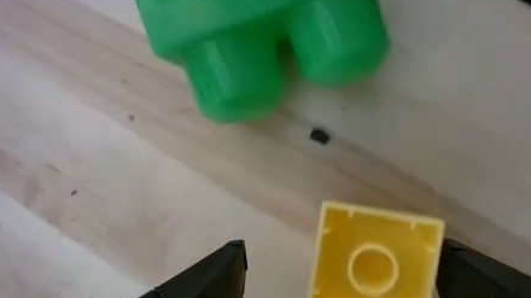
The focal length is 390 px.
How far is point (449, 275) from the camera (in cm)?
9.4
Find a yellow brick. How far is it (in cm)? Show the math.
Location: (379, 244)
Opposite edges: (315, 260), (433, 281)
Size in the image = √((433 − 315)² + (281 − 260)²) = 120 px
Real size ≈ 2.9 cm
Depth = focal length × real size ÷ size in the image = 390 × 2.9 ÷ 120 = 9.4 cm
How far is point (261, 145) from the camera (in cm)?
12.5
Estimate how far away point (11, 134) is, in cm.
13.8
